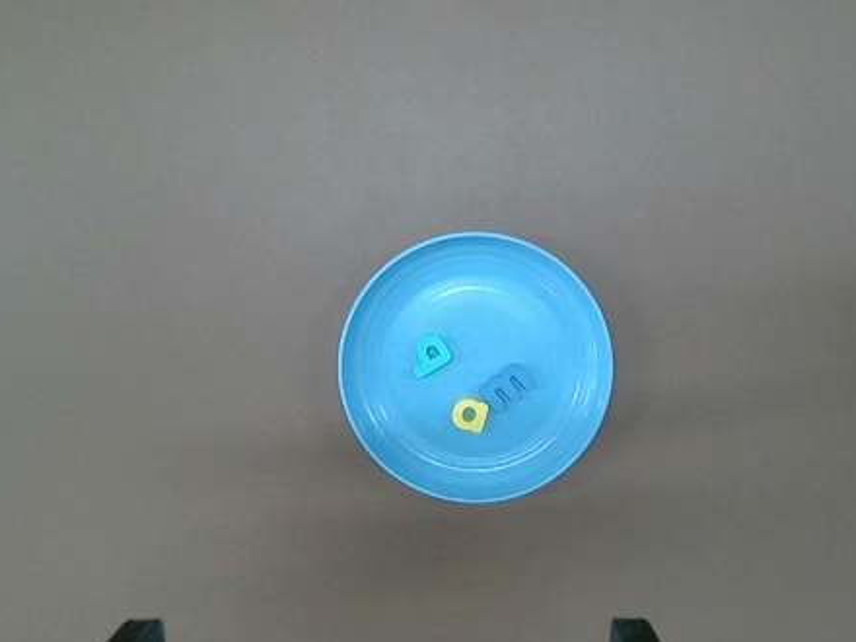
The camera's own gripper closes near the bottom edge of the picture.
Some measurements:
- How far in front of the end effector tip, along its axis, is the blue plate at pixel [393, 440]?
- Close to 39.8 cm.
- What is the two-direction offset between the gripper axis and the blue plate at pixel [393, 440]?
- Move the gripper 2.3 cm to the left and 4.0 cm down.
